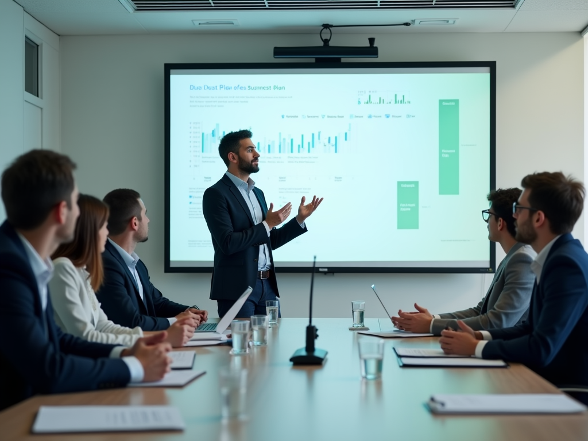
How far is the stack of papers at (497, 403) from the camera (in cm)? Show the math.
Opposite edges: (427, 403), (582, 404)
Real size ≈ 37.1 cm
Size in the image = √((582 - 427)² + (404 - 403)²) = 155 px
Focal length ≈ 630 px
Distance from the camera = focal length × real size / size in the image = 630 × 37.1 / 155 = 150.8 cm
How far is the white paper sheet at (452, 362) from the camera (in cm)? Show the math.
Opposite edges: (398, 362), (505, 362)
Real size ≈ 35.0 cm
Size in the image = 505 - 398 = 107 px
Distance from the camera = focal length × real size / size in the image = 630 × 35.0 / 107 = 206.1 cm
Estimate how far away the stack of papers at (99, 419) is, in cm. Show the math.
Opposite edges: (34, 419), (183, 419)
Real size ≈ 32.8 cm
Size in the image = 183 - 34 = 149 px
Distance from the camera = focal length × real size / size in the image = 630 × 32.8 / 149 = 138.7 cm
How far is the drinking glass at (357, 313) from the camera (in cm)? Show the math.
Opposite edges: (356, 300), (358, 328)
Real size ≈ 13.0 cm
Size in the image = √((358 - 356)² + (328 - 300)²) = 28 px
Distance from the camera = focal length × real size / size in the image = 630 × 13.0 / 28 = 292.5 cm
